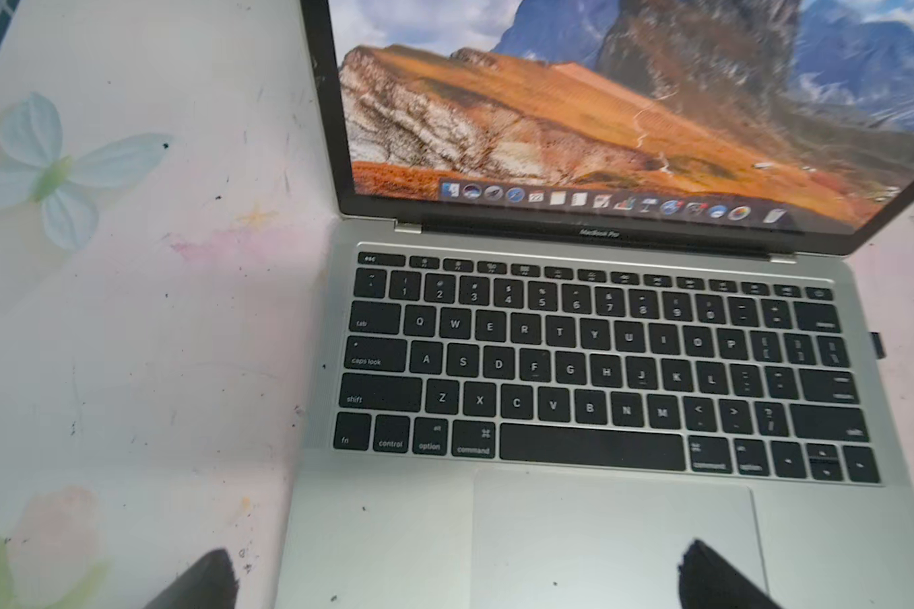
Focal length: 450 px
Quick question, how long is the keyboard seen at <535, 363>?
0.280 m
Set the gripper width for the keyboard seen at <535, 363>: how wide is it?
0.101 m
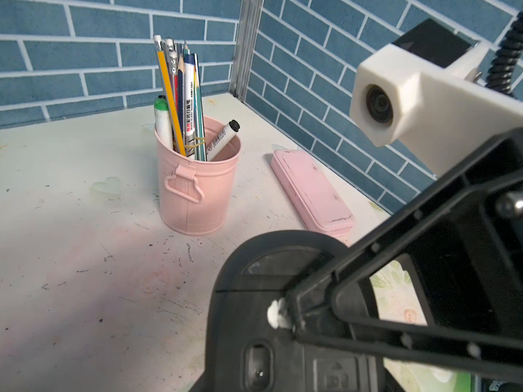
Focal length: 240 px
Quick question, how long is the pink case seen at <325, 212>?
0.199 m
